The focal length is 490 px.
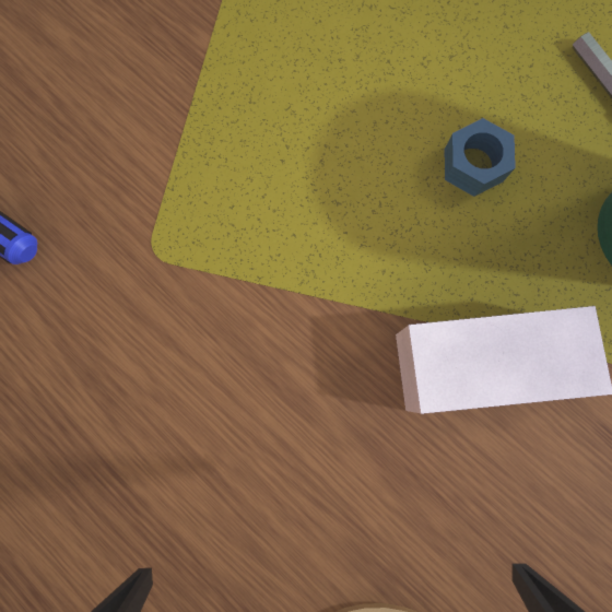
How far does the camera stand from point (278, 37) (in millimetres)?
232

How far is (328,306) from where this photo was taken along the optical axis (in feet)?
0.69

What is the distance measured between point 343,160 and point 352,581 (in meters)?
0.17

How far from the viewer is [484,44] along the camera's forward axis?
23.0cm

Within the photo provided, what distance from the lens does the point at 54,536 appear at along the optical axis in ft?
0.64

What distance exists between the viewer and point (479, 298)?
8.21 inches

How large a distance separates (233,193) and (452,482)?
0.499ft

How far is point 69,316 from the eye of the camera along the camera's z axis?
0.693ft

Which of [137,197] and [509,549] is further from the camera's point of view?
[137,197]

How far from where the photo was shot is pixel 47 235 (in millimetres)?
218

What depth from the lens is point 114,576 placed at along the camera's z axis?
7.58 inches

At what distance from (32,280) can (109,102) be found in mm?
89

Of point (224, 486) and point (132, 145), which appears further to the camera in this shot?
point (132, 145)

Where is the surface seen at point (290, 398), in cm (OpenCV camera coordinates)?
(-0.7, 3.8, 20.3)

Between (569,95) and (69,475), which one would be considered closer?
(69,475)

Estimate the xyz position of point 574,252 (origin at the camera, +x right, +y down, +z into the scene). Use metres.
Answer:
(0.115, -0.023, 0.211)

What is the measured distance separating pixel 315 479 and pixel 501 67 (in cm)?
20.1
